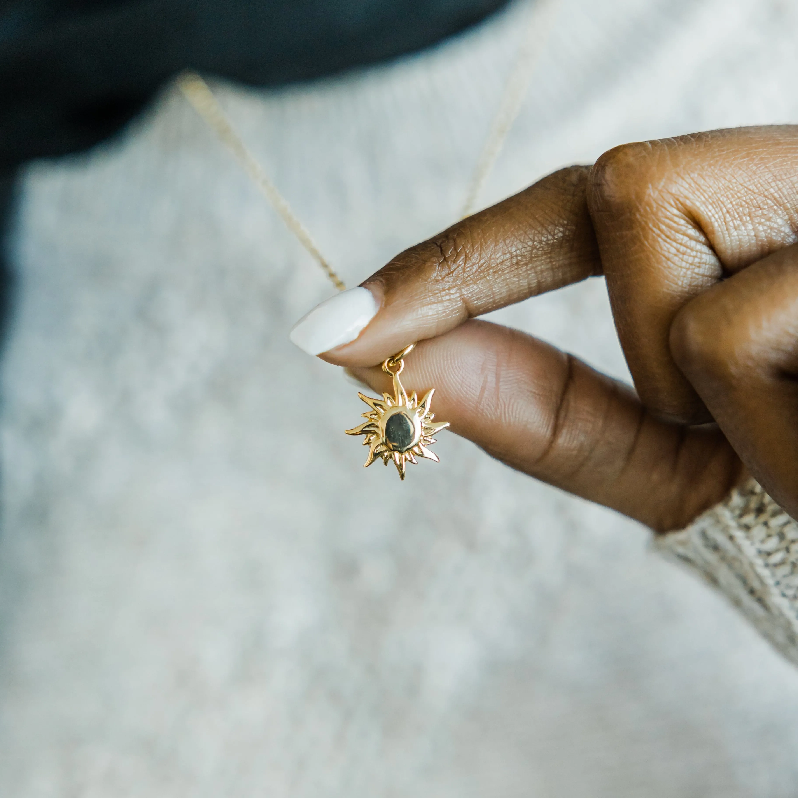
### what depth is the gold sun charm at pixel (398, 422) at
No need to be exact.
18 centimetres

